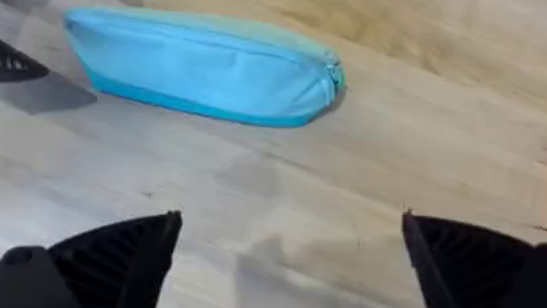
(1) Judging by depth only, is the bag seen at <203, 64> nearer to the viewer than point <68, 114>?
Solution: Yes.
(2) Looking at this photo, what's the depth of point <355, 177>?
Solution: Approximately 469 millimeters.
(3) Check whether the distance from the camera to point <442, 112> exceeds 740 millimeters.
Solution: No.
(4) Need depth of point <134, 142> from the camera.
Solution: Approximately 479 millimeters.
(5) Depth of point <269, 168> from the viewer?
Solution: Approximately 472 millimeters.
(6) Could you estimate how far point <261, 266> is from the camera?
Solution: Approximately 457 millimeters.
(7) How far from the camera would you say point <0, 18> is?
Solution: Approximately 502 millimeters.
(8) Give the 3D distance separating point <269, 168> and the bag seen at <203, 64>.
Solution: Approximately 118 millimeters.
